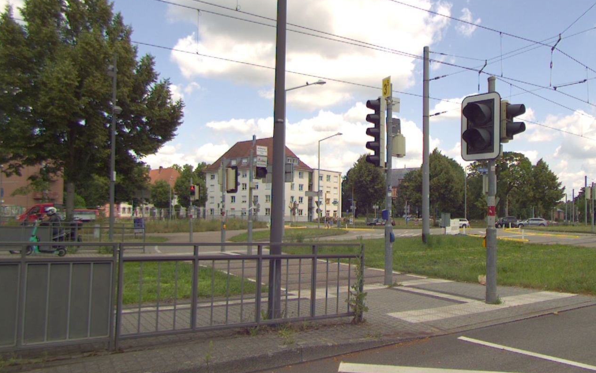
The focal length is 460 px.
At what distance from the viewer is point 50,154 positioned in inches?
977

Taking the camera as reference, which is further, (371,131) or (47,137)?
(47,137)

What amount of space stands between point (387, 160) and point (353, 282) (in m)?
2.46

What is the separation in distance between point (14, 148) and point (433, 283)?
23.0m

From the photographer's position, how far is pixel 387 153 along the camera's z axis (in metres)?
9.44

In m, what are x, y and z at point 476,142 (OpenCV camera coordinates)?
(2.79, -0.66, 7.06)

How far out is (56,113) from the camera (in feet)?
75.3

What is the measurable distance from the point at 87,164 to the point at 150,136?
381 centimetres

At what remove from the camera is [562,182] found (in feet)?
248

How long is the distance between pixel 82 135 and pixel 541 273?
74.4 feet

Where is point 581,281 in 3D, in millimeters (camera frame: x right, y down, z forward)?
(5253, 1680, 8154)

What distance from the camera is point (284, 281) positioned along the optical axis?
934 cm

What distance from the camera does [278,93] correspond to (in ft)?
17.5

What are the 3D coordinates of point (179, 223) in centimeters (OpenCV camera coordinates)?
(-968, 297, 3869)

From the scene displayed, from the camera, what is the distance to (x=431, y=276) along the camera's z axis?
9990mm

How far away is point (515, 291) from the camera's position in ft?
25.4

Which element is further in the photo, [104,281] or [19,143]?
[19,143]

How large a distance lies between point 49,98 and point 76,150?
15.3ft

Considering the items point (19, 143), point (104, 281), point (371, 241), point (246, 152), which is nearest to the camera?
point (104, 281)

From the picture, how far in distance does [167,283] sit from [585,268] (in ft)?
27.8

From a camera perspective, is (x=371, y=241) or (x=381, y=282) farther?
(x=371, y=241)

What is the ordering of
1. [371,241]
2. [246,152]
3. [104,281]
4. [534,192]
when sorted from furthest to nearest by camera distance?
[534,192] > [371,241] > [246,152] > [104,281]

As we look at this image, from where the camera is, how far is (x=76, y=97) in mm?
22324
